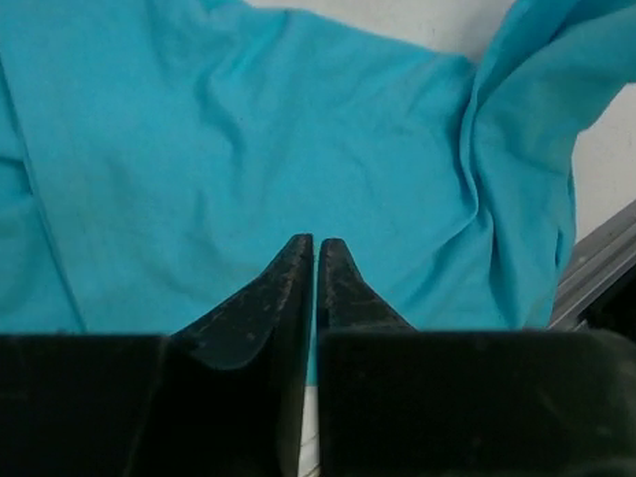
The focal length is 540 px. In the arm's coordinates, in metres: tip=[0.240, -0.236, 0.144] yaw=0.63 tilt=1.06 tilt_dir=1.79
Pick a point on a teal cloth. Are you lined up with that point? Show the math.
Teal cloth: pixel (125, 129)
Spot straight below the gripper: (183, 235)
Error right in the picture ≈ -0.024 m
Error up in the picture ≈ 0.046 m
Picture right, in the arm's axes = (cos(yaw), sin(yaw)) = (cos(0.63), sin(0.63)) = (0.808, 0.589)
Picture up, in the arm's axes = (-sin(yaw), cos(yaw)) = (-0.589, 0.808)
Move = error right * picture right + error up * picture up = -0.024 * (0.808, 0.589) + 0.046 * (-0.589, 0.808) = (-0.046, 0.023) m
New position = tip + move = (0.240, -0.236) + (-0.046, 0.023) = (0.194, -0.213) m
Length of the move = sqrt((-0.046)^2 + 0.023^2) = 0.051 m
Lined up (within 0.02 m)? 0.051 >= 0.02, so no
